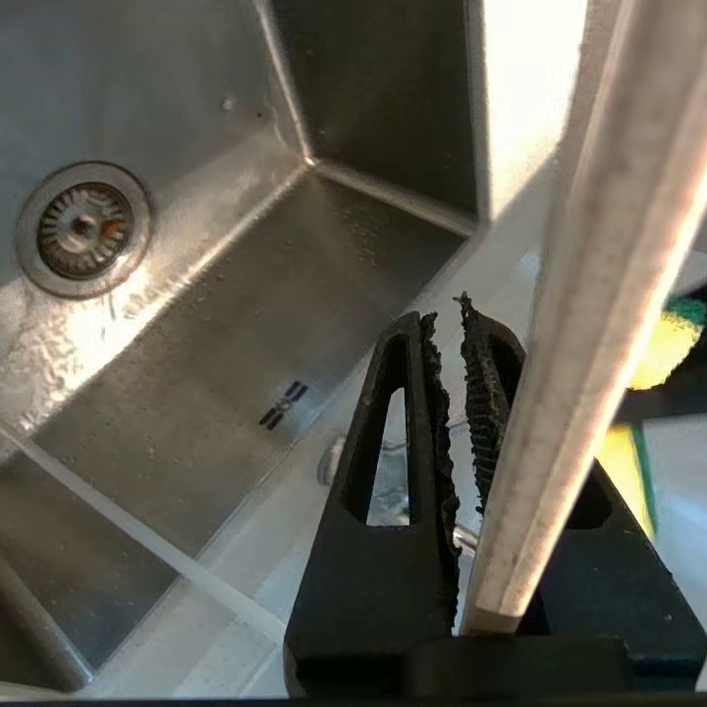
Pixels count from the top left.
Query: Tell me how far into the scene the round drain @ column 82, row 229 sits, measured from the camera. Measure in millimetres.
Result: 507 millimetres
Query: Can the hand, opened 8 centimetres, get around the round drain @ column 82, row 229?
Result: no
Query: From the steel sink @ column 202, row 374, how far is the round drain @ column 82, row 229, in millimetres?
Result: 153 millimetres
